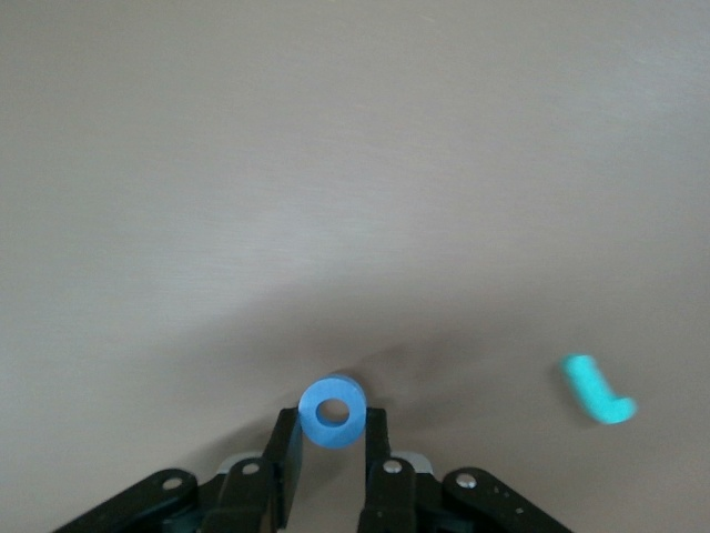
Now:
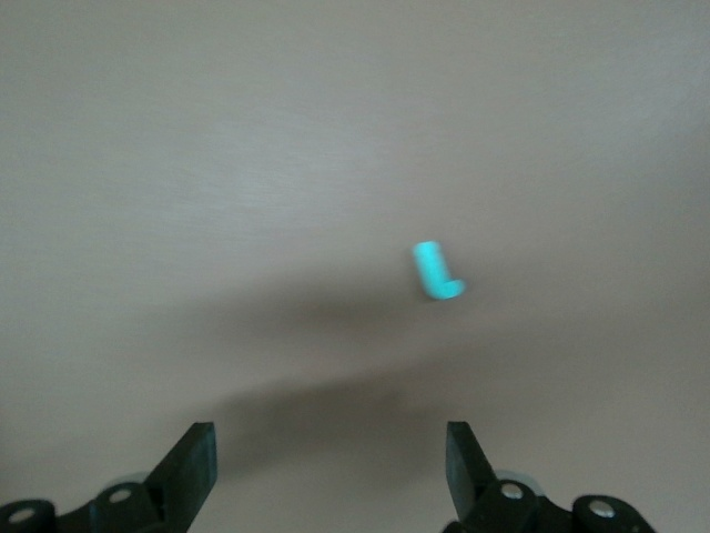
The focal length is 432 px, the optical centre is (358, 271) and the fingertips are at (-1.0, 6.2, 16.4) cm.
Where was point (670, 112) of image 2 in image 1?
out of view
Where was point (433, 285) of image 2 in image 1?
[596, 406]
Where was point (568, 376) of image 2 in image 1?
out of view
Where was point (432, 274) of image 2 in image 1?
[592, 392]
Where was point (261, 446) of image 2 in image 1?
out of view
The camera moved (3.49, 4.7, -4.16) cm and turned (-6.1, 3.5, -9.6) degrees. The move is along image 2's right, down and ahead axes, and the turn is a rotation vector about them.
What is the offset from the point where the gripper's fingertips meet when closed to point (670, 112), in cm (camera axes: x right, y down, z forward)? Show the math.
In image 1: out of view, so can't triangulate
Estimated depth: about 24.5 cm
Right of the camera: about 17.9 cm
Down from the camera: about -9.1 cm
From the fingertips = (right, down, depth) - fingertips = (17.9, -9.1, 24.5) - (-1.0, 6.2, 16.4) = (18.9, -15.3, 8.1) cm
Would closing now pinch that exact spot? no
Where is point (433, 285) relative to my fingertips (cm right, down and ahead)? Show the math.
In image 1: (596, 406)
Lens distortion: small
With the camera's turn undone = (596, 406) rotated by (6.1, -3.5, 9.6) degrees = (536, 387)
Disparity in x = 536 - 433 = 103 px
Pixels from centre = 536 - 358 = 178 px
Depth = (focal length * move right - pixels from centre * move ahead) / disparity = (432 * 3.49 - 178 * (-4.16)) / 103 = (1507.68 - (-740.48)) / 103 = 2248.16 / 103 = 21.8 cm
Right of the camera = (x - centre x) * depth / focal length = (433 - 358) * 21.8 / 432 = 3.8 cm
Down from the camera = (y - centre y) * depth / focal length = (285 - 271) * 21.8 / 432 = 0.7 cm
From the fingertips = (right, down, depth) - fingertips = (3.8, 0.7, 21.8) - (-1.0, 6.2, 16.4) = (4.8, -5.5, 5.4) cm
Would closing now pinch that exact spot? no
